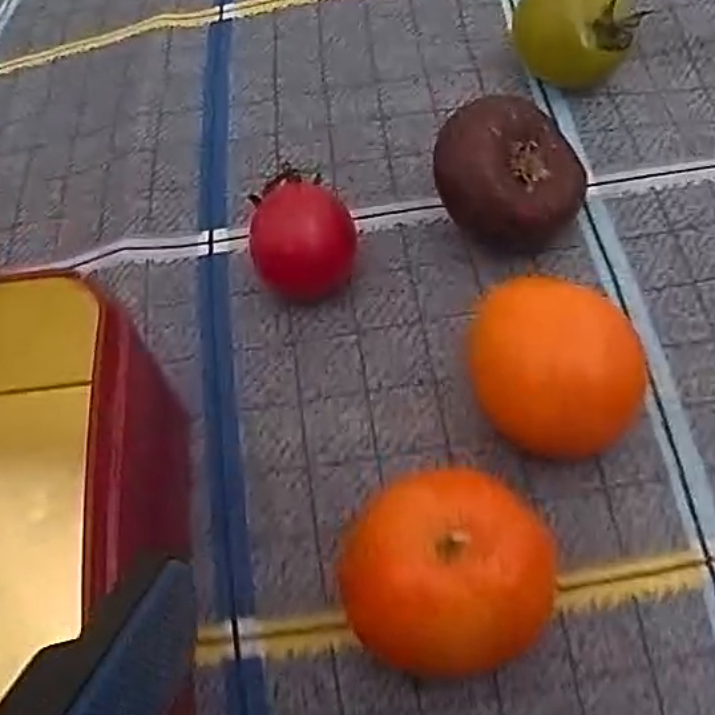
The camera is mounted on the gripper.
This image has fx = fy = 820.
Operator: Seen from the camera, does reaching the green tomato located at 574,28 from its left put the hand between the red tomato located at 301,238 and the green tomato located at 574,28?
Robot: yes
Operator: To stop the red tomato located at 301,238 from being pushed sideways into the green tomato located at 574,28, which side of the red tomato located at 301,238 should a stopper go on, left or right, as the camera sees it?
Robot: right
Operator: Which of the green tomato located at 574,28 or the red tomato located at 301,238 survives longer if the picture is cropped upward from its bottom?
Robot: the green tomato
